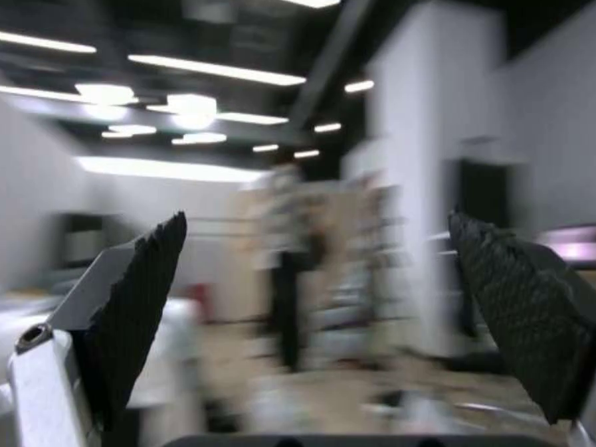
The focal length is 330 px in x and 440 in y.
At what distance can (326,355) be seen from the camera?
3543 millimetres

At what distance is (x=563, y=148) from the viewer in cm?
411.5

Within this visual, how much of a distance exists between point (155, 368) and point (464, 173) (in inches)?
139.29

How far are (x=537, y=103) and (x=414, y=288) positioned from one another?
2633 mm

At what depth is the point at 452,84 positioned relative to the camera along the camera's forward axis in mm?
3921

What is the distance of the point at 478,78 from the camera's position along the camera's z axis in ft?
13.241

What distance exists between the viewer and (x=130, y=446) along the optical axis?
1.166m

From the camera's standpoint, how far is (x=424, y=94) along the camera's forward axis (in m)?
3.793

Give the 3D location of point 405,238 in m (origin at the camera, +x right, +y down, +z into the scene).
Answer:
(1.324, 0.134, 4.005)

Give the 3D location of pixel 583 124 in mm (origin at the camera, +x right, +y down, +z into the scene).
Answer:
(3409, -889, 3915)

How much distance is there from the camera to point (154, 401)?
3.828ft

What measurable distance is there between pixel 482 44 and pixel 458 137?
1.062 metres

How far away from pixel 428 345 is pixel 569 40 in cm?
336.2

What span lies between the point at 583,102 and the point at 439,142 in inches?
71.73

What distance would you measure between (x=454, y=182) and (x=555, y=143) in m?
1.712

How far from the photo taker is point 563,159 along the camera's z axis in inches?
161.89

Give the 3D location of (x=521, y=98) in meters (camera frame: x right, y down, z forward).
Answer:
(3.124, -1.313, 4.559)

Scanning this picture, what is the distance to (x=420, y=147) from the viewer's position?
3.753 meters
